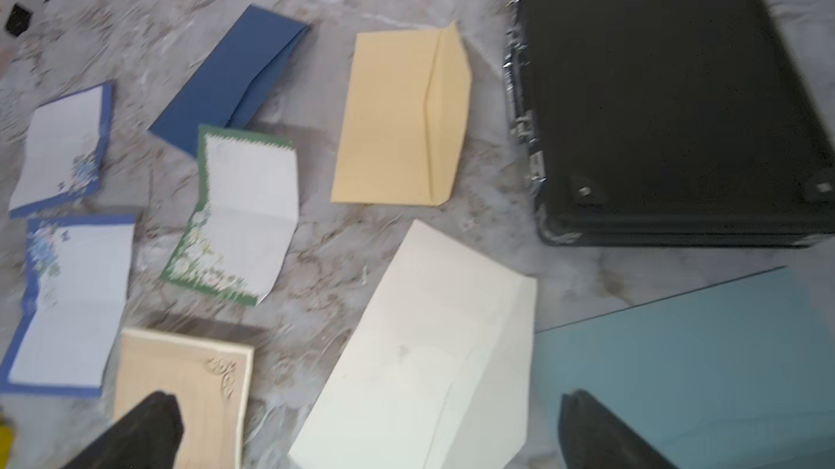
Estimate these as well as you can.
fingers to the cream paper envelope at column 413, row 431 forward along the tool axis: 13.8 centimeters
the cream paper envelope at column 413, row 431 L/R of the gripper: right
